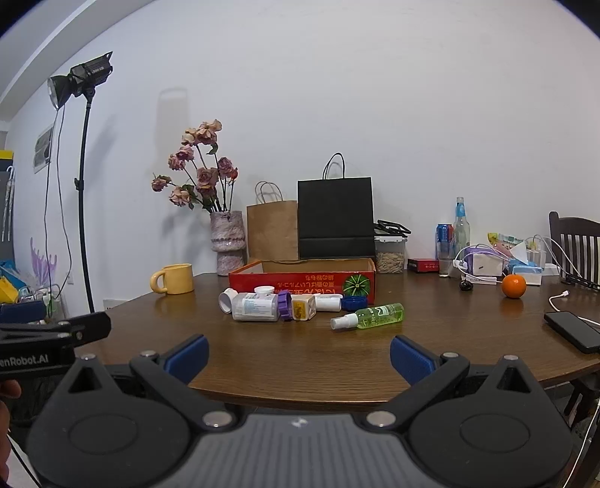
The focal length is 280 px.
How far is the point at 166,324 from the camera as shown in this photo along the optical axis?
1.652 ft

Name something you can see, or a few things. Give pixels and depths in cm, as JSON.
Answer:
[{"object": "green spray bottle", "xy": [369, 316], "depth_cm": 43.9}, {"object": "red box", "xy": [303, 279], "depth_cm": 60.4}, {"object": "small yellow container", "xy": [302, 306], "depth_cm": 49.9}]

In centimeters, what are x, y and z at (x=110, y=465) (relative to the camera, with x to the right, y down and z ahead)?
(-3.6, 3.7, 3.3)

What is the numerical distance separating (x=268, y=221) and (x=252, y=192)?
156 millimetres

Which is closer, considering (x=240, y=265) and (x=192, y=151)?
(x=192, y=151)

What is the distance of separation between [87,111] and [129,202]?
0.532 m

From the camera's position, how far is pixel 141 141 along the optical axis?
1126 mm

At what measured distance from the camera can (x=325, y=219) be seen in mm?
919

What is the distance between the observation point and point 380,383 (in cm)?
28.4

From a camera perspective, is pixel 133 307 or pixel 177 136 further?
pixel 177 136

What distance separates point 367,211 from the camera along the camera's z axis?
88.3 centimetres

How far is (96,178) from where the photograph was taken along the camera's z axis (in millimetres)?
1219

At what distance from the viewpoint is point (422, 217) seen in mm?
952

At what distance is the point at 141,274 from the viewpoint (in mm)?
1241

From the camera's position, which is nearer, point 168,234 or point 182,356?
point 182,356

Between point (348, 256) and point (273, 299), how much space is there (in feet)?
1.546

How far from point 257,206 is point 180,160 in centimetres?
34.1

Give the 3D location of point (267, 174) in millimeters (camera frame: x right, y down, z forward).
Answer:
(-132, -375, 1038)
